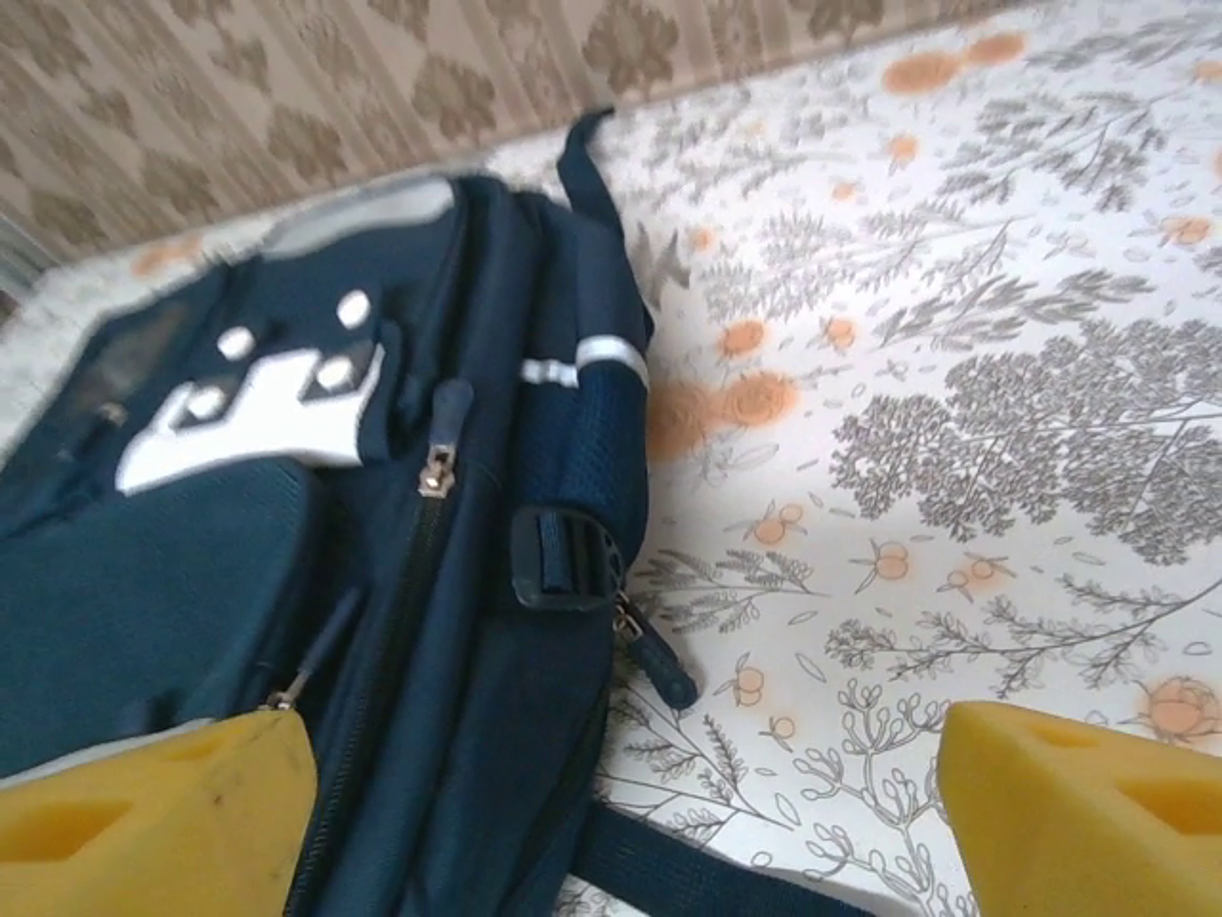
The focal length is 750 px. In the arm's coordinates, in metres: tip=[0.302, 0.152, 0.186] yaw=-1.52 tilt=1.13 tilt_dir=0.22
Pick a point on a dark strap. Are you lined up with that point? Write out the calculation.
Dark strap: at (707, 877)
Spot straight below the gripper: (821, 903)
Offset right in the image ≈ -0.034 m
Offset up in the image ≈ 0.009 m
Image right, in the arm's axes = (cos(yaw), sin(yaw)) = (cos(-1.52), sin(-1.52)) = (0.051, -0.999)
Image up, in the arm's axes = (-sin(yaw), cos(yaw)) = (0.999, 0.051)
Move = offset right × image right + offset up × image up = -0.034 × (0.051, -0.999) + 0.009 × (0.999, 0.051) = (0.007, 0.034) m
Goal = tip + move = (0.302, 0.152) + (0.007, 0.034) = (0.309, 0.186) m
Length of the move = √(0.007² + 0.034²) = 0.035 m
Lined up (within 0.02 m)? 0.035 ≥ 0.02, so no
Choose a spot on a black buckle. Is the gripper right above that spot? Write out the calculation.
Black buckle: at (564, 554)
Spot straight below the gripper: (821, 903)
Offset right in the image ≈ -0.052 m
Offset up in the image ≈ 0.088 m
Image right, in the arm's axes = (cos(yaw), sin(yaw)) = (cos(-1.52), sin(-1.52)) = (0.051, -0.999)
Image up, in the arm's axes = (-sin(yaw), cos(yaw)) = (0.999, 0.051)
Move = offset right × image right + offset up × image up = -0.052 × (0.051, -0.999) + 0.088 × (0.999, 0.051) = (0.085, 0.056) m
Goal = tip + move = (0.302, 0.152) + (0.085, 0.056) = (0.387, 0.208) m
Length of the move = √(0.085² + 0.056²) = 0.102 m
Lined up (within 0.02 m)? 0.102 ≥ 0.02, so no
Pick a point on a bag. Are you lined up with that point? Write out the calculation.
Bag: at (231, 575)
Spot straight below the gripper: (821, 903)
Offset right in the image ≈ -0.143 m
Offset up in the image ≈ 0.079 m
Image right, in the arm's axes = (cos(yaw), sin(yaw)) = (cos(-1.52), sin(-1.52)) = (0.051, -0.999)
Image up, in the arm's axes = (-sin(yaw), cos(yaw)) = (0.999, 0.051)
Move = offset right × image right + offset up × image up = -0.143 × (0.051, -0.999) + 0.079 × (0.999, 0.051) = (0.072, 0.147) m
Goal = tip + move = (0.302, 0.152) + (0.072, 0.147) = (0.374, 0.299) m
Length of the move = √(0.072² + 0.147²) = 0.164 m
Lined up (within 0.02 m)? 0.164 ≥ 0.02, so no
